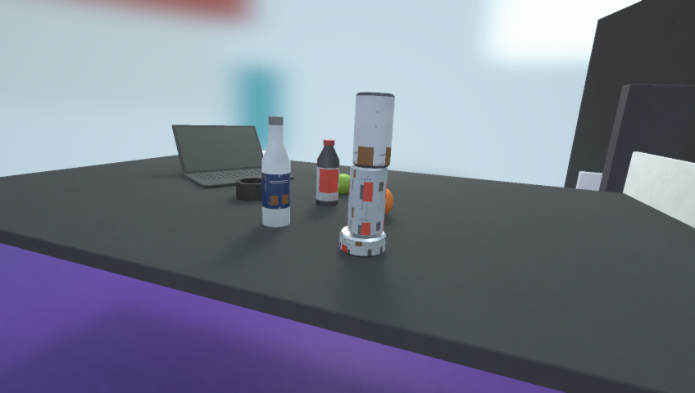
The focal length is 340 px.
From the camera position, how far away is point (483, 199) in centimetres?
107.4

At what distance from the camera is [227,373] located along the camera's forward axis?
1446 millimetres

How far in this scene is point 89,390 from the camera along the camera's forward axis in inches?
52.30

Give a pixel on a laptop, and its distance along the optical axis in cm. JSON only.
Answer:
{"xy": [218, 154], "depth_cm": 128.6}

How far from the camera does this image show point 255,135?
1.410 m

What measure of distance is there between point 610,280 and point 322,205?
0.619 m

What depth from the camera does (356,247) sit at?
0.592 metres

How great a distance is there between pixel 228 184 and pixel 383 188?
0.660 metres

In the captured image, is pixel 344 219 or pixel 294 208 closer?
pixel 344 219

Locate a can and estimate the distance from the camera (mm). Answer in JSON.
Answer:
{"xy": [373, 129], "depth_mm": 553}

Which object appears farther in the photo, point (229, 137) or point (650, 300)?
point (229, 137)

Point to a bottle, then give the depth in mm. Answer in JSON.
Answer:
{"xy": [328, 175], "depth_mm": 887}

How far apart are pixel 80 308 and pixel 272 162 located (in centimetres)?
186.4

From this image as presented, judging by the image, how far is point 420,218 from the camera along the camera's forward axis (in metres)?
0.845

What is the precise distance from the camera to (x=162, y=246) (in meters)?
0.604

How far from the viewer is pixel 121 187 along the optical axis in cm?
100.5

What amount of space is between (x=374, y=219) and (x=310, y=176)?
760 millimetres

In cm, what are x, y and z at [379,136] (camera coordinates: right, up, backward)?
(5.2, 9.8, -55.7)

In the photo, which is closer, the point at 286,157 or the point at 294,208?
the point at 286,157

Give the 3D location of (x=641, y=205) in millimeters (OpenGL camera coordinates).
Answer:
(935, -30, -1084)
